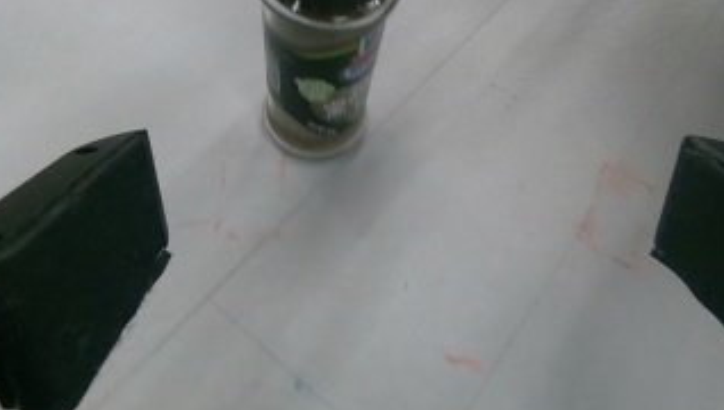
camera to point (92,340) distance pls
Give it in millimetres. Around 72 mm
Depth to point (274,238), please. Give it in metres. Around 0.183 m
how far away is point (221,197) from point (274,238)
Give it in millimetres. Around 26 mm
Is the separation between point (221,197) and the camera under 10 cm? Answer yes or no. No
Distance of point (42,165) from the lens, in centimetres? Around 18.3 cm
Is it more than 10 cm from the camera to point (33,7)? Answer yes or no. Yes
